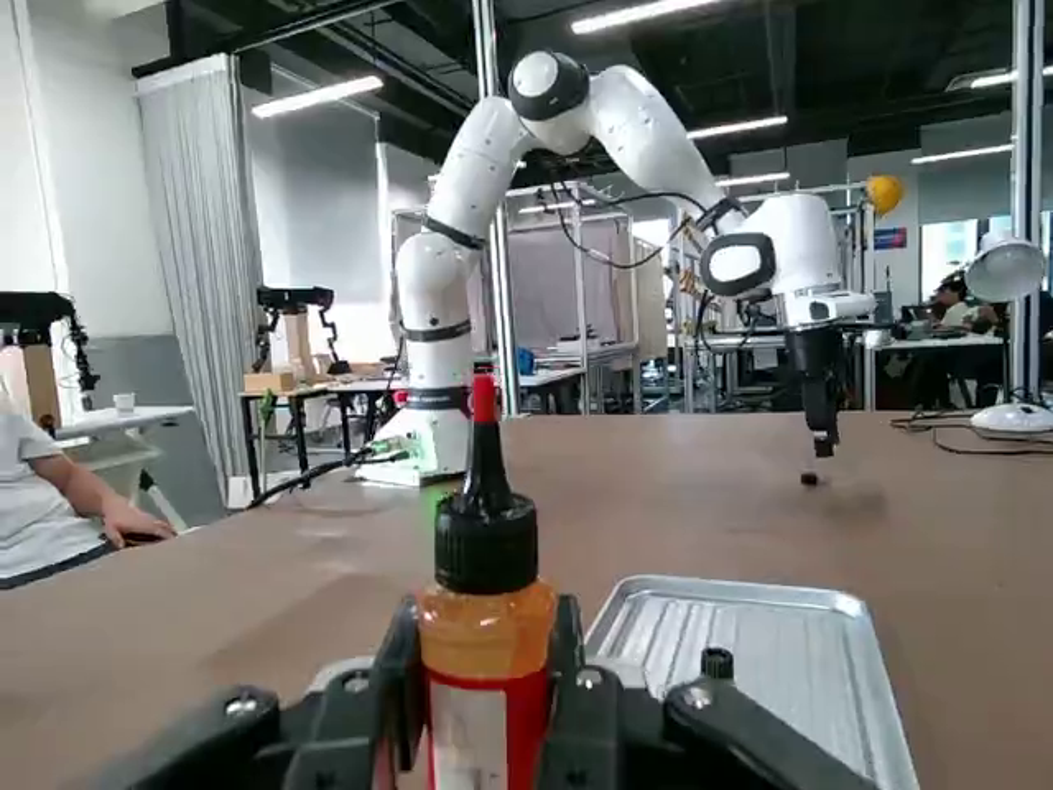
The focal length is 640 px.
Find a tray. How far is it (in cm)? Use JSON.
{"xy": [792, 657], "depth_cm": 44.4}
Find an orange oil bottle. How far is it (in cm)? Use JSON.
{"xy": [479, 613], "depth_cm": 12.5}
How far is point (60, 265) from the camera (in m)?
3.315
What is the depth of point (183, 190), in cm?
366.2
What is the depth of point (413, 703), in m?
0.122
